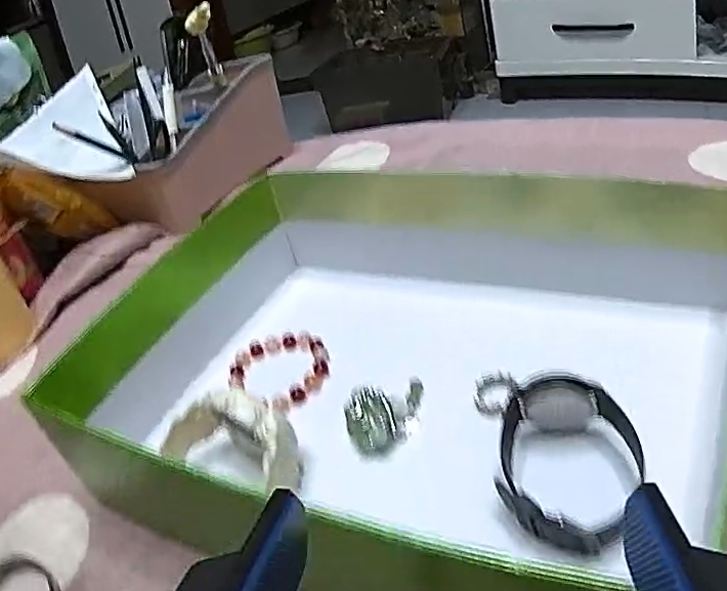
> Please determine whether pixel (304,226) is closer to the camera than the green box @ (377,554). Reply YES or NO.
NO
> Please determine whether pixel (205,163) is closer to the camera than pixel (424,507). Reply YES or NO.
NO
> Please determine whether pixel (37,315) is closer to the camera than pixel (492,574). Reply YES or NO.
NO
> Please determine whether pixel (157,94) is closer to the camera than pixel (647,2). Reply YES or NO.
YES
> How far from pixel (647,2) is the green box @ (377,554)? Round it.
1.76 m
